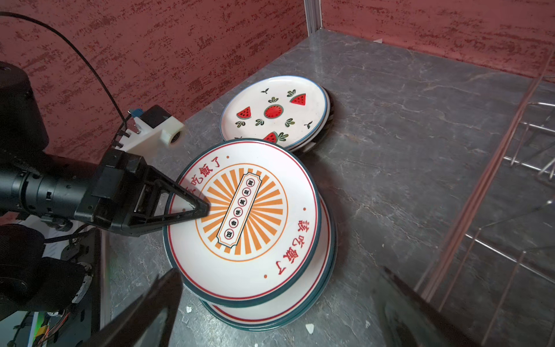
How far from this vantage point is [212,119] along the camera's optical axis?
49.1 cm

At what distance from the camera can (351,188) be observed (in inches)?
11.30

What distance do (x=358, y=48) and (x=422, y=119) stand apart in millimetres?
268

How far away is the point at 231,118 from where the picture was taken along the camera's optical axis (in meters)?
0.404

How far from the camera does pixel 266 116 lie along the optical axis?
0.386 metres

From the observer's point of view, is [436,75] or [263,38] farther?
[263,38]

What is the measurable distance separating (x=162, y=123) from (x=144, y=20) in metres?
0.331

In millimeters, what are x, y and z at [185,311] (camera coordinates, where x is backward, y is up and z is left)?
(-257, -177, 118)

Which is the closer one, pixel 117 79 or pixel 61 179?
pixel 61 179

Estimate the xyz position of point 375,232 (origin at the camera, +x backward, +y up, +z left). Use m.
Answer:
(-0.245, -0.075, -0.128)

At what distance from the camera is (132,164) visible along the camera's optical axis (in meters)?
0.196

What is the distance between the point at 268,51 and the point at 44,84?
530 mm

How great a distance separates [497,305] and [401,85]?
0.332 metres

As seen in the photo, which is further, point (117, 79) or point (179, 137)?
point (117, 79)

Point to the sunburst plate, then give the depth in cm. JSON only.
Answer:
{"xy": [249, 228], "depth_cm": 22.4}

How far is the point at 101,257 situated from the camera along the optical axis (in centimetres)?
34.6

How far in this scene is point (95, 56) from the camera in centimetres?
40.8

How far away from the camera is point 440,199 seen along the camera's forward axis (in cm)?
24.5
